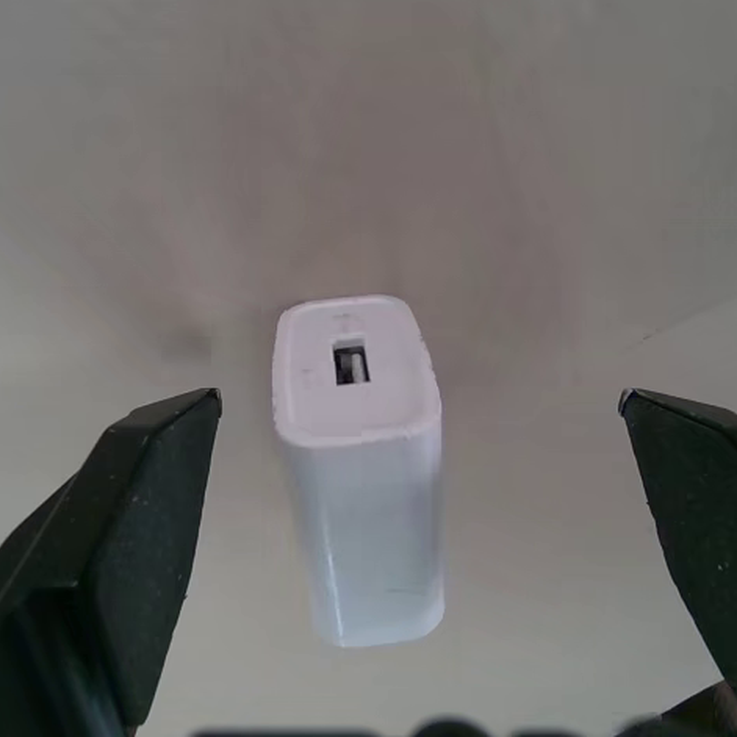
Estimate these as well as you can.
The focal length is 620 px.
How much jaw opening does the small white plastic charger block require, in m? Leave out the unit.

0.021

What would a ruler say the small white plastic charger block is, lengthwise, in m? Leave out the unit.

0.060

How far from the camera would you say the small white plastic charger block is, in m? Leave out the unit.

0.084

